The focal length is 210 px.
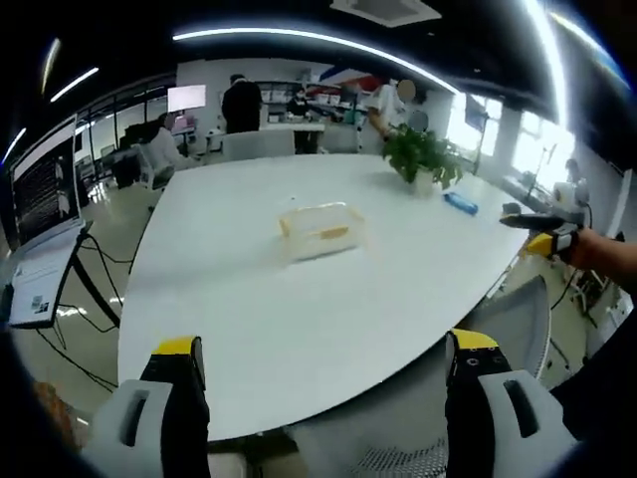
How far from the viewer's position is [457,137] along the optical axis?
452.7 cm

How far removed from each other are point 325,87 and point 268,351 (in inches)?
231.58

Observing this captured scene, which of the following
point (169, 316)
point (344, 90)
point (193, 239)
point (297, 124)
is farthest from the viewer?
point (344, 90)

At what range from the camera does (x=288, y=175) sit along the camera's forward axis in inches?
34.72

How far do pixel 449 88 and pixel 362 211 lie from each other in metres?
6.14

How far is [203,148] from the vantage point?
145.79 inches

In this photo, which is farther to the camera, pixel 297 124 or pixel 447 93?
pixel 447 93

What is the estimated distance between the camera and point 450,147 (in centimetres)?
78.5

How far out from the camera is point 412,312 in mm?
353

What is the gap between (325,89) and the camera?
4515 millimetres

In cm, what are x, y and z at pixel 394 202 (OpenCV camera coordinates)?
(25.9, -13.3, 74.6)

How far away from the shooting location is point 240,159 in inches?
42.54

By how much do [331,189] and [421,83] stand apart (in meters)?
6.25

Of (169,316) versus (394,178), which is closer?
(169,316)

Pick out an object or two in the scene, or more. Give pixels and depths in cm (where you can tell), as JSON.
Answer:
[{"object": "container", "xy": [320, 229]}, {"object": "white desk", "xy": [299, 329], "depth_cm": 31.1}]

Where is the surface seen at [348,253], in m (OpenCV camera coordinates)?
(0.055, 0.034, 0.479)

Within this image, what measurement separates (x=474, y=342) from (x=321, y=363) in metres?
0.24

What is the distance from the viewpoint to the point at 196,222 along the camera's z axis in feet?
1.73
